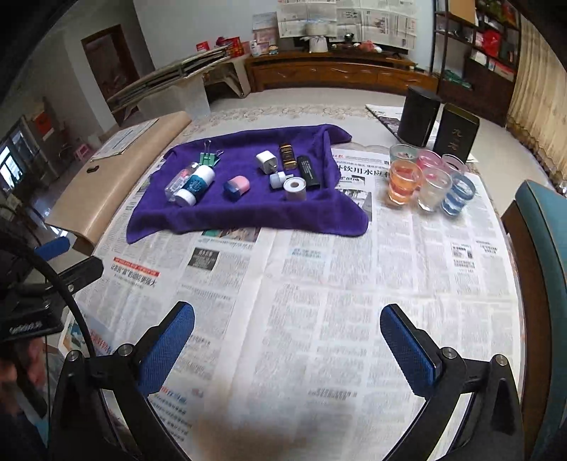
What distance separates the green binder clip at (209, 156) from the white-and-teal bottle at (196, 185)? Tell me briefly.
=> Estimated: 9.7cm.
How far away from the viewer does the white charger at (266, 161) sit? Tell me briefly.
=> That's 33.2cm.
From this vantage point, how far off is the pink-and-blue case at (236, 188)? Tell me briefly.
=> 31.6cm from the camera.
Give the 3D distance separating the small white plug light at (278, 179) and the beige bench at (117, 177). Tell me briefly.
=> Best guess: 41.1cm.
In three-dimensional space, how far apart are the pink-and-blue case at (236, 188) and the white charger at (266, 161)? Tell me briefly.
=> Approximately 6.6cm.
Distance, the white tape roll at (296, 188) to the purple towel at (244, 212)? Tell me briefly.
=> approx 7.4cm
The green binder clip at (209, 156): more than 80cm from the lens or not? Yes or no?
=> No.
The black lighter at (308, 171) is how far from the brown tube at (288, 156)? Tell me briefly.
=> 5.8cm
